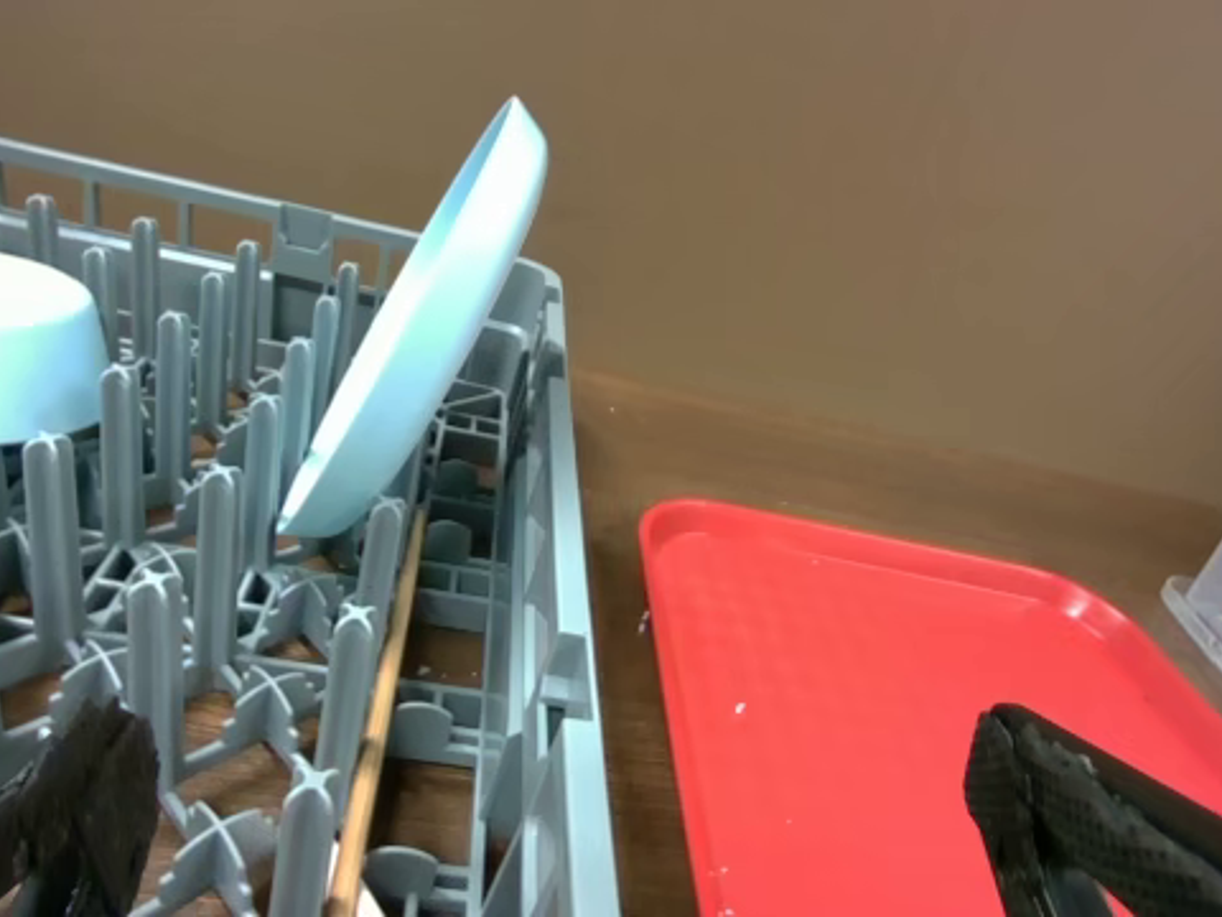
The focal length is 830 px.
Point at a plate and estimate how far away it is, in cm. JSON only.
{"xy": [416, 322], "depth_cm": 23.4}
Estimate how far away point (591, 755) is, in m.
0.185
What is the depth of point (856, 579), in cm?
45.8
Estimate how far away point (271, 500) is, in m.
0.317
